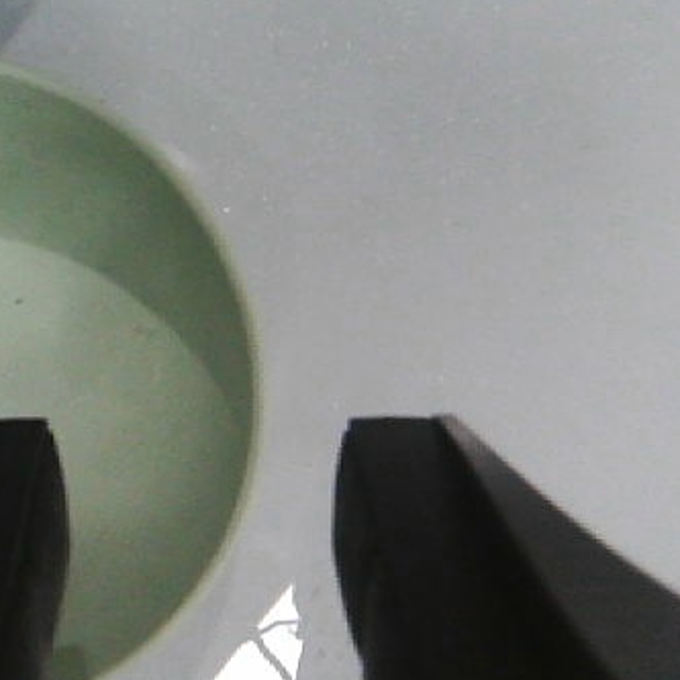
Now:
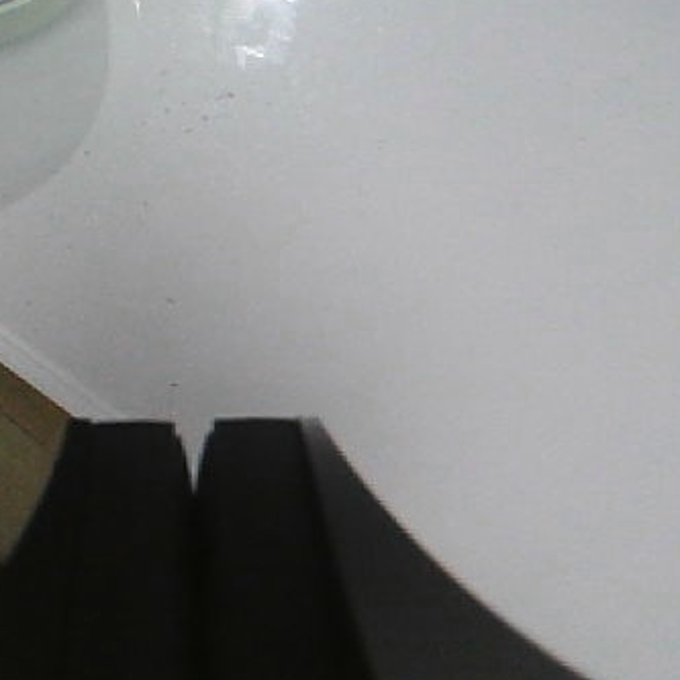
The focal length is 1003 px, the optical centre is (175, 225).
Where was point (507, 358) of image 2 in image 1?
out of view
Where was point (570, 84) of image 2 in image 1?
out of view
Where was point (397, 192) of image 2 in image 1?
out of view
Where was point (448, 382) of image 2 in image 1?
out of view
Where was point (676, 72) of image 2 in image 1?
out of view
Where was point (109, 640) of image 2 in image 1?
on the gripper
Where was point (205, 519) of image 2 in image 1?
on the gripper
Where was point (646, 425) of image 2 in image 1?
out of view
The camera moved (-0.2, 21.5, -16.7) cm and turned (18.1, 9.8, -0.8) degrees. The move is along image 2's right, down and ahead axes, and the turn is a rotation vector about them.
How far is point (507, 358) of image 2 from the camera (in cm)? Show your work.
Match in image 1: out of view, so can't triangulate
Estimated depth ≈ 34.7 cm
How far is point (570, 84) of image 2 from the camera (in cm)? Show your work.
Match in image 1: out of view, so can't triangulate
Estimated depth ≈ 38.0 cm
